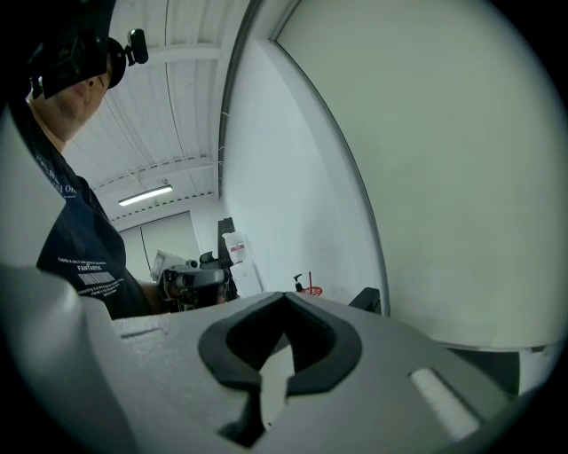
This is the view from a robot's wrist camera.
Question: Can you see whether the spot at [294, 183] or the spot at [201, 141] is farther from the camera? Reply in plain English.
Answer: Of the spot at [294, 183] and the spot at [201, 141], the one with the larger depth is the spot at [201, 141].

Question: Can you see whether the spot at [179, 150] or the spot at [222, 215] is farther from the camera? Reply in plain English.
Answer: Of the spot at [179, 150] and the spot at [222, 215], the one with the larger depth is the spot at [222, 215].

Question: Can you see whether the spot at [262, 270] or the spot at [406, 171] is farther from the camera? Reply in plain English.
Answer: Of the spot at [262, 270] and the spot at [406, 171], the one with the larger depth is the spot at [262, 270].

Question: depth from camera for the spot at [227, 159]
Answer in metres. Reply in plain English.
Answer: The spot at [227, 159] has a depth from the camera of 1.64 m.

